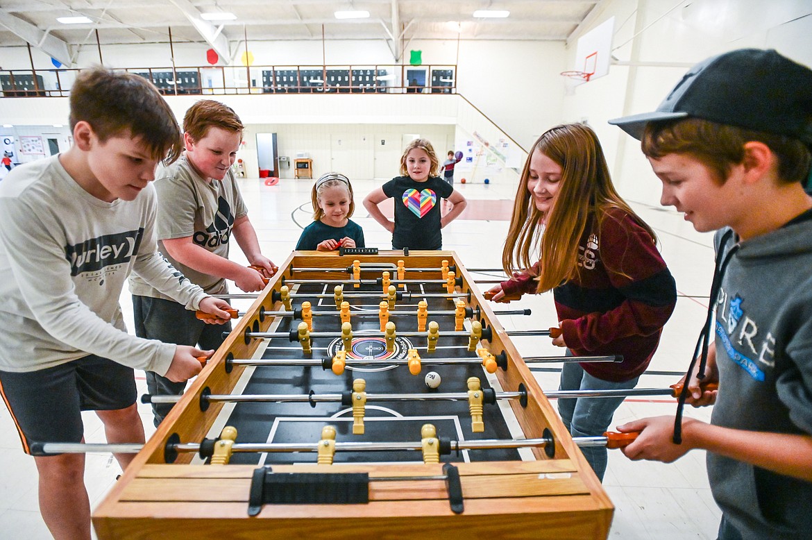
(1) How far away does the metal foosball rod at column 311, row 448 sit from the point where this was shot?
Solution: 912 mm
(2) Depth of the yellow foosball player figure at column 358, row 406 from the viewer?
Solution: 1030 mm
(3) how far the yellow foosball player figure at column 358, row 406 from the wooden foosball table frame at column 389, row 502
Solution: 299 mm
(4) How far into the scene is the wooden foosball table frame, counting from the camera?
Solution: 750 mm
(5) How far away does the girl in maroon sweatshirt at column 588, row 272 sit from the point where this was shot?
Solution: 1287 mm
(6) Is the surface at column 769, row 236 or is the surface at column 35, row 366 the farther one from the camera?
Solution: the surface at column 35, row 366
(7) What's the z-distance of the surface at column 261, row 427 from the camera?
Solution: 1061 mm
